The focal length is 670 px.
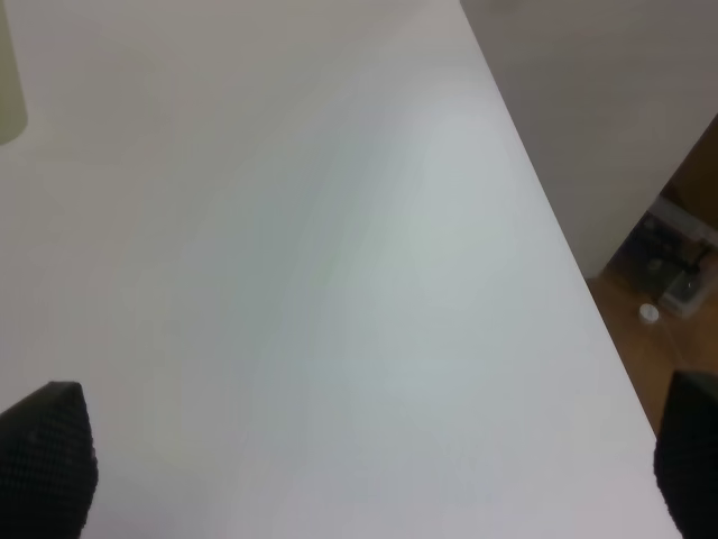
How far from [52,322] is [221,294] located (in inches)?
3.20

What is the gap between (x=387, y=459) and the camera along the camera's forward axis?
11.53 inches

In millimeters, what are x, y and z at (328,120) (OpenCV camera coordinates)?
(-18, -99, 438)

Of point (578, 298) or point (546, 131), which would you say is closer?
point (578, 298)

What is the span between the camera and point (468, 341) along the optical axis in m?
0.33

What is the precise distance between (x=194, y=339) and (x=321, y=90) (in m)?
0.21

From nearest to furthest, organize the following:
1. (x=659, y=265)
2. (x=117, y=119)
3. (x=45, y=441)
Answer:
(x=45, y=441)
(x=117, y=119)
(x=659, y=265)

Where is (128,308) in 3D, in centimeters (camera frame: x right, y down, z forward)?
(-11.4, 1.7, 33.9)

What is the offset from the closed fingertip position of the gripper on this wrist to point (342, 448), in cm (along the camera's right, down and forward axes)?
(-1.1, 4.6, 17.6)

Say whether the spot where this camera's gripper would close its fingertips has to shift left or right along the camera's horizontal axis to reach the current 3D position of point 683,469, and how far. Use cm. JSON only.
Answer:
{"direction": "right", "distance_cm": 5.0}

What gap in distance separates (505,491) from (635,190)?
0.75 meters

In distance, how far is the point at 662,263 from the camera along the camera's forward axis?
3.652ft

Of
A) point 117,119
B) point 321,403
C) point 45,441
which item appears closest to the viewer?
point 45,441

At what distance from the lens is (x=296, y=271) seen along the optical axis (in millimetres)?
359

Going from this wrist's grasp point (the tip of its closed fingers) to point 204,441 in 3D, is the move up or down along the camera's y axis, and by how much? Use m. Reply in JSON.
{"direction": "down", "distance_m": 0.042}

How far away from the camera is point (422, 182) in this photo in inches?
15.93

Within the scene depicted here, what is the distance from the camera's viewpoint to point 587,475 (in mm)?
294

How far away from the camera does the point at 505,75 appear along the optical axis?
0.76 meters

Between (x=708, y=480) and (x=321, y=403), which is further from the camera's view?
(x=321, y=403)

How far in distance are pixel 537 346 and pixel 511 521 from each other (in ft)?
0.29

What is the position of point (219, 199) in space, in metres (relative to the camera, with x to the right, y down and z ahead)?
(-0.079, -0.043, 0.391)

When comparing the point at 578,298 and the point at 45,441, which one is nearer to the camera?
the point at 45,441

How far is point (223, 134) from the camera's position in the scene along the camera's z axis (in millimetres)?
427

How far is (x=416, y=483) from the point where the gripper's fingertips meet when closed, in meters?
0.18

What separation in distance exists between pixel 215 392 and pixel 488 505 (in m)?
0.13

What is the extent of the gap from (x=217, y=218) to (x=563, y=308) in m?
0.19

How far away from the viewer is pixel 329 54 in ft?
1.58
